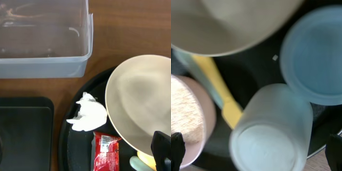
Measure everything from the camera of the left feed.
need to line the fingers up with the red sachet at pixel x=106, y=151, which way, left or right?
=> Right.
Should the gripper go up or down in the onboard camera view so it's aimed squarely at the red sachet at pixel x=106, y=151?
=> Down.
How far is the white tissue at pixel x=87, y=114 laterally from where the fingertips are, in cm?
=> 1.8 cm to the right.
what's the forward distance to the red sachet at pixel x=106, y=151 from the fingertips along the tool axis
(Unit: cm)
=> About 13.1 cm.
